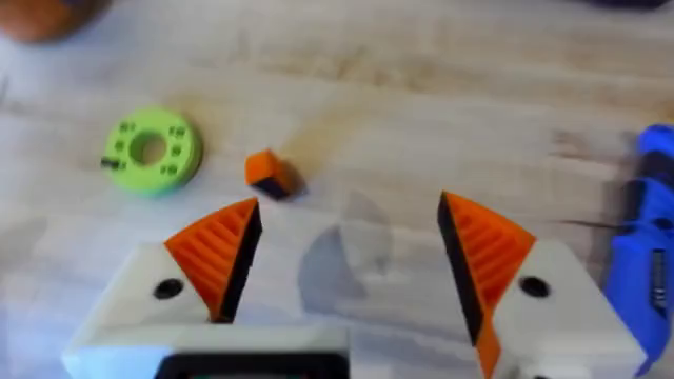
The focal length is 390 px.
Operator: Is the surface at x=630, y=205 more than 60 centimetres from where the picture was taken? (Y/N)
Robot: N
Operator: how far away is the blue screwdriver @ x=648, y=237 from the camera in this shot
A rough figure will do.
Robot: Around 30 centimetres.
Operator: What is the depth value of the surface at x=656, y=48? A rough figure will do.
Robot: Around 38 centimetres.
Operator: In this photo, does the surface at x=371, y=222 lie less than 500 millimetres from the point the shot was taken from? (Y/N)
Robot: Y
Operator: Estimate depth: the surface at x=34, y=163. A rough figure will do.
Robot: Its depth is about 39 centimetres.
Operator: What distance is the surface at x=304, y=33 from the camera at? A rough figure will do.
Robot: Somewhere near 41 centimetres.
